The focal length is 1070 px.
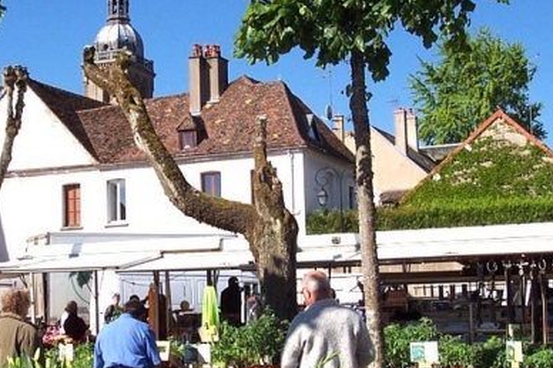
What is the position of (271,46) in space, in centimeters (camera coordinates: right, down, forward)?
(-5, -136, 1058)

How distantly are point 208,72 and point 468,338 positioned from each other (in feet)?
80.7

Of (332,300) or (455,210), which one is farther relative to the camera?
(455,210)

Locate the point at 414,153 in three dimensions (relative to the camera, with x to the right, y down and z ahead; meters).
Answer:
(6.11, -1.36, 48.05)

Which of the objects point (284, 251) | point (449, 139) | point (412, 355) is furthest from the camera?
point (449, 139)

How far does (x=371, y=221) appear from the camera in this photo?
10956 mm

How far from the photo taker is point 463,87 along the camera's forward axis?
150ft

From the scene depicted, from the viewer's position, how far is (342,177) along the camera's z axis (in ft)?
122

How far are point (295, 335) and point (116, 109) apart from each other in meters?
32.9

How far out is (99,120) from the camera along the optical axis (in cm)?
3760

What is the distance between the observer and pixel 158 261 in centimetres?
1646

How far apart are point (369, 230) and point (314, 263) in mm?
6050

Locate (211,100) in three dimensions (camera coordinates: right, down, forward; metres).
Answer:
(-2.32, -2.98, 38.07)

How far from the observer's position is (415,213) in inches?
1275

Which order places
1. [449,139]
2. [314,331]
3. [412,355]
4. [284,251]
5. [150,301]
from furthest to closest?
[449,139] → [150,301] → [284,251] → [412,355] → [314,331]

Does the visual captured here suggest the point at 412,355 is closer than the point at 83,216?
Yes

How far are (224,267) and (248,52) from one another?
6.19 m

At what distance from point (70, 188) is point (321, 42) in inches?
1042

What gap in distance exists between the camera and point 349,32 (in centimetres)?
1051

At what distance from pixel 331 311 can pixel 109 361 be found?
6.18 feet

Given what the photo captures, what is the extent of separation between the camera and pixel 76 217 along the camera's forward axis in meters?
35.9

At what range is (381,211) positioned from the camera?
3334 cm

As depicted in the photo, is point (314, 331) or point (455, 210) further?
point (455, 210)
